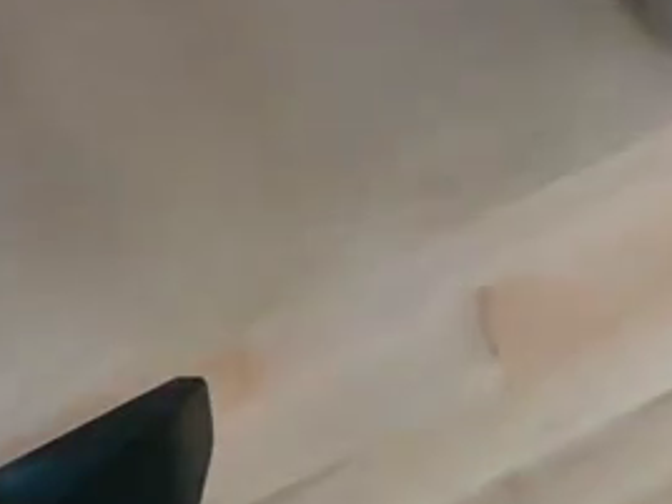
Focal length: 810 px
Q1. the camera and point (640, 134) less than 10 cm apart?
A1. No.

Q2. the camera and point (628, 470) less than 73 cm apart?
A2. Yes.

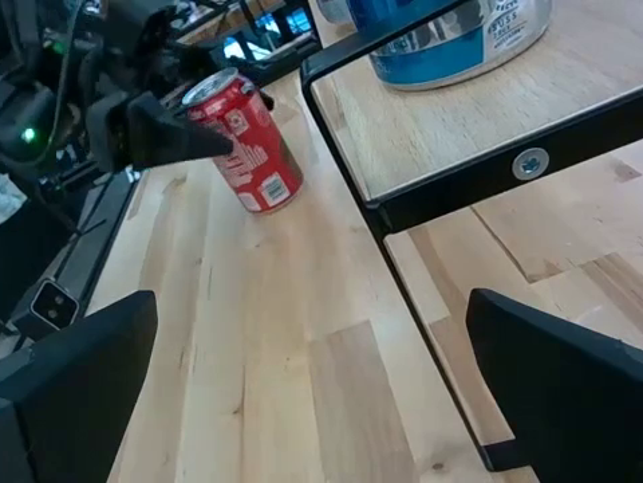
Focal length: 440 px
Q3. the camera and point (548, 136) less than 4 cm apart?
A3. No.

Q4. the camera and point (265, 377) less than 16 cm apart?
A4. No.

